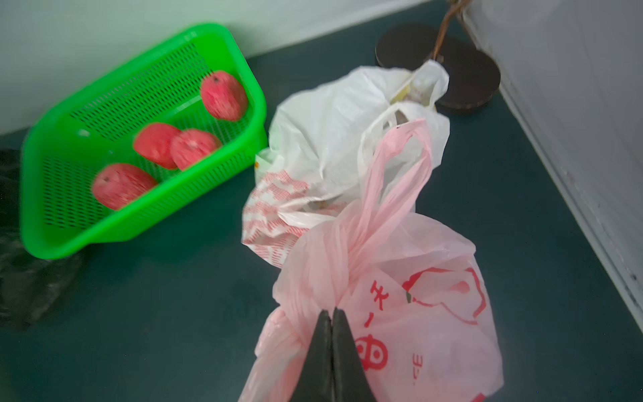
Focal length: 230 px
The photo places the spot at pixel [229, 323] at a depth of thirty-two centimetres.
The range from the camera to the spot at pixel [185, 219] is thirty-nine centimetres.
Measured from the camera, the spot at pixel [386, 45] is forty-two centimetres away.
